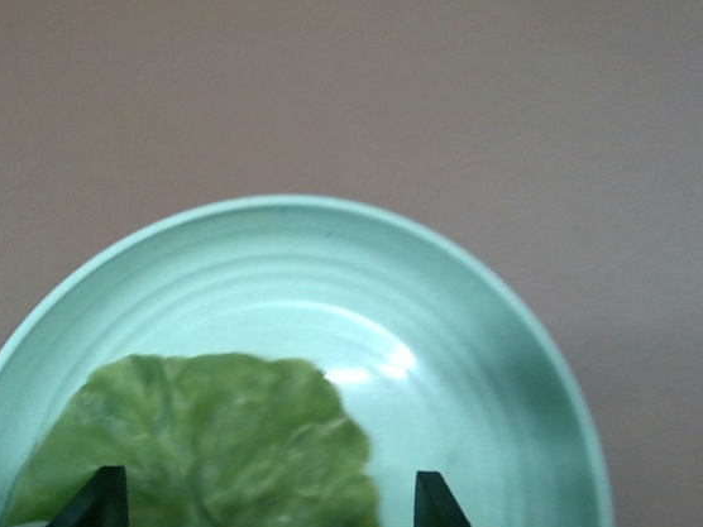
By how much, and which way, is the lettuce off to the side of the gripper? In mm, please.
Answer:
5 mm left
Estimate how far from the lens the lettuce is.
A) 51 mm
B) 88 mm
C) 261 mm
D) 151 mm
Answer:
D
